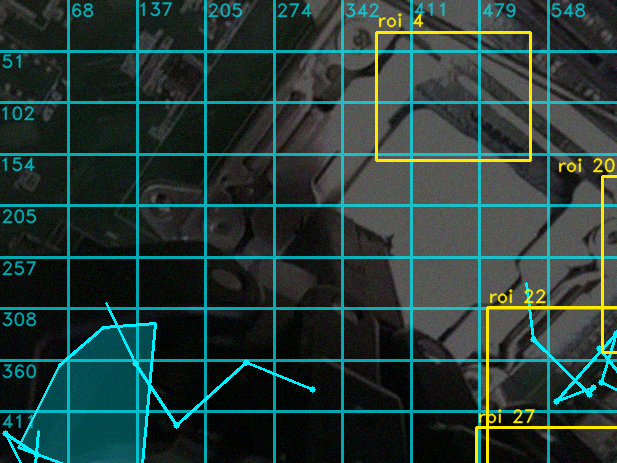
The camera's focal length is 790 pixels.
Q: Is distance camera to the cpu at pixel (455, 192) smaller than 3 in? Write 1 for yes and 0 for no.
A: 0
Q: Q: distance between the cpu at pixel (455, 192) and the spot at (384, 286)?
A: 1.3 in
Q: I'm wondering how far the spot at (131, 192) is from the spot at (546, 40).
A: 3.5 in
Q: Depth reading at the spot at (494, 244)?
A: 6.7 in
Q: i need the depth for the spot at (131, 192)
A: 6.7 in
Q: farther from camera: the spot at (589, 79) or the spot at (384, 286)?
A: the spot at (589, 79)
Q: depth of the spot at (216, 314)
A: 4.2 in
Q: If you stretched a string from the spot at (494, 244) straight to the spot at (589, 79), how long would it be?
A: 1.5 in
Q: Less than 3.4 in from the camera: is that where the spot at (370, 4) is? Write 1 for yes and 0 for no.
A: 0
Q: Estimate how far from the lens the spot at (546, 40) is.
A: 6.3 in
